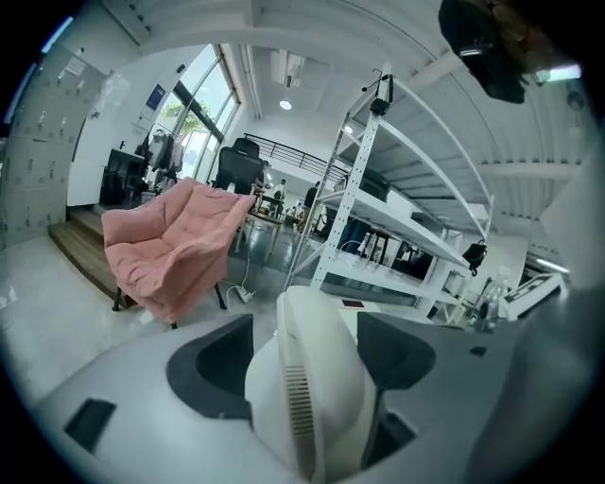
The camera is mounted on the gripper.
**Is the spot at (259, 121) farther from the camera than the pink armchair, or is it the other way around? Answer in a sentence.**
The spot at (259, 121) is further away.

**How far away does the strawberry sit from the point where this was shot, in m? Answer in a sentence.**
I don't see a strawberry.

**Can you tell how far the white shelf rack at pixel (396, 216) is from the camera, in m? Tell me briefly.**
Roughly 0.67 meters.

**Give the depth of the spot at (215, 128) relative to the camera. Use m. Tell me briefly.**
3.77 meters.

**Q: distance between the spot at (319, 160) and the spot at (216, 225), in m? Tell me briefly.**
About 6.86 meters.

